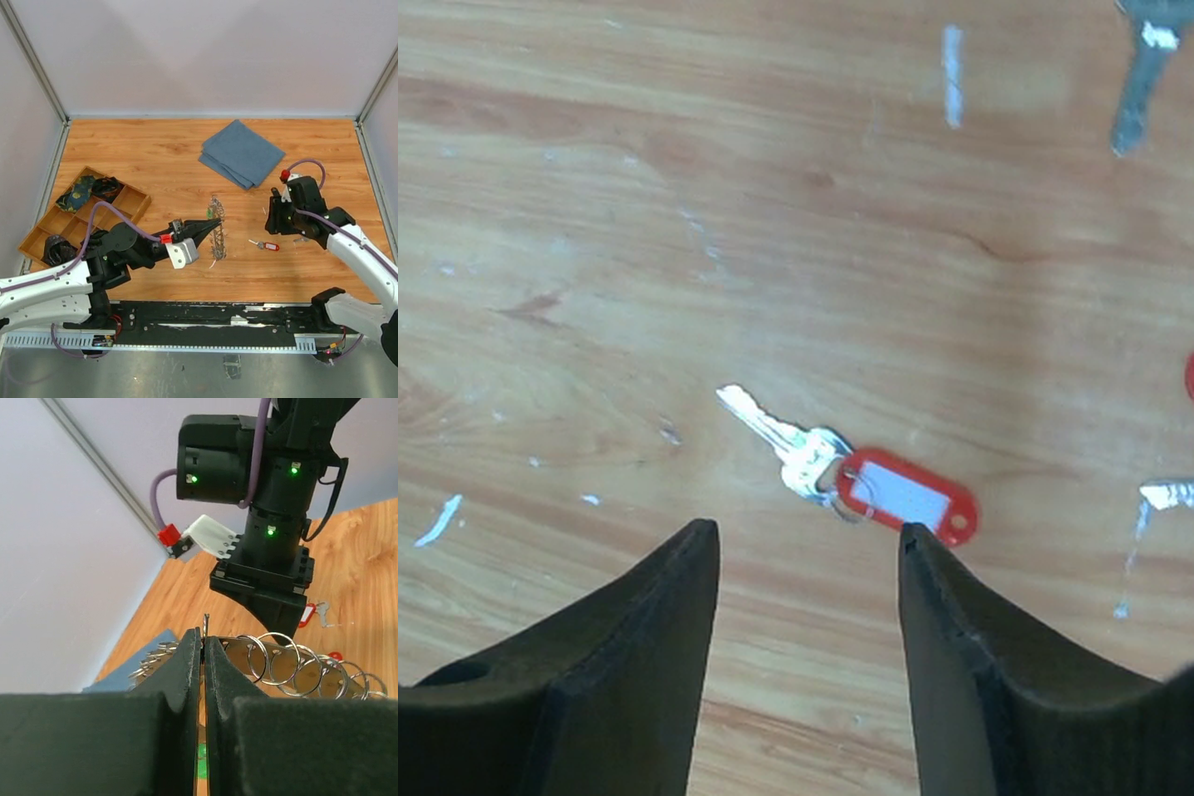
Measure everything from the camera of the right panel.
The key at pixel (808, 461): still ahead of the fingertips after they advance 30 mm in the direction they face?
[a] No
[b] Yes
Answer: [b] Yes
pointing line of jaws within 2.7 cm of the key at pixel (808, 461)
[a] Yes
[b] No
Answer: [b] No
